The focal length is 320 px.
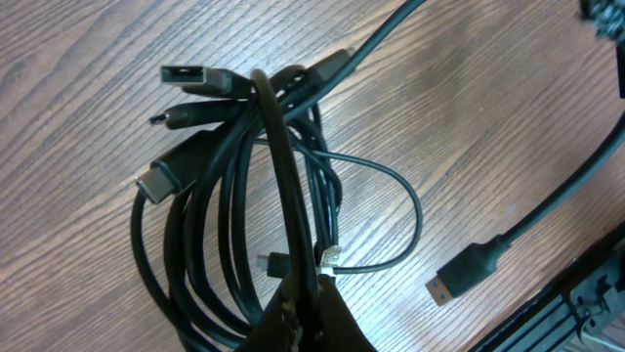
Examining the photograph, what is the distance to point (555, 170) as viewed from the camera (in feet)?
1.182

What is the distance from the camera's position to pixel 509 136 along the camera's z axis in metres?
0.343

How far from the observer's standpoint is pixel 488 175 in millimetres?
344

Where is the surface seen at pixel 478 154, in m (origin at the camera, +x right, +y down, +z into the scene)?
(0.176, -0.023, 0.338)

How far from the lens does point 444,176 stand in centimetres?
33.3

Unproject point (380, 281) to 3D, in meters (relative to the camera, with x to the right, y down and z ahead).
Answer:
(0.070, 0.109, 0.331)

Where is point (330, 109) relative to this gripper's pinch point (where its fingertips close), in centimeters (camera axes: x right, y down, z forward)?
(1.7, -9.8, 20.6)

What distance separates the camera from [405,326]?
13.49 inches

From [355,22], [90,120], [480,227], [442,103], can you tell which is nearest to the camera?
[90,120]

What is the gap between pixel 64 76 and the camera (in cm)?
25.5

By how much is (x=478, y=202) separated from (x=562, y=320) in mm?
178

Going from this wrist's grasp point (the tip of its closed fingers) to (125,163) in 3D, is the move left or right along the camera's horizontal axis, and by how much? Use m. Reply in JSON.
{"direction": "left", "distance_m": 0.161}

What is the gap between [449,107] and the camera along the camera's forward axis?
326 millimetres

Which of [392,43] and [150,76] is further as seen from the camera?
[392,43]

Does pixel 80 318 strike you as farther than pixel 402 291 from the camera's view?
No

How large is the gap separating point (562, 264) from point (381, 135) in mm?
281

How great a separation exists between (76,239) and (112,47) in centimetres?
16.5

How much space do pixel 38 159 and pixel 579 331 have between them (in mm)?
582

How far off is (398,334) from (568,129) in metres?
0.301

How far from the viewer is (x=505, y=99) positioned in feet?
1.108

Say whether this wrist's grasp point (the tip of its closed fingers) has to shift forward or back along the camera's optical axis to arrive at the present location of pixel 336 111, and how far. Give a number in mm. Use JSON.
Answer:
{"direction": "forward", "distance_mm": 208}

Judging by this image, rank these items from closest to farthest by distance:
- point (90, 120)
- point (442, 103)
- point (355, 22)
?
1. point (90, 120)
2. point (355, 22)
3. point (442, 103)

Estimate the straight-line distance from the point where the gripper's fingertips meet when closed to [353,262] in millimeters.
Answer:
237

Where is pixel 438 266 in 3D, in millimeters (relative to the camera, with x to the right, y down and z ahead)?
(136, 98, 344)

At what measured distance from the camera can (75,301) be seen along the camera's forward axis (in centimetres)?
27.5

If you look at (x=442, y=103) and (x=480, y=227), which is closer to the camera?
(x=442, y=103)

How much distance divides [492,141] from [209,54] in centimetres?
29.9
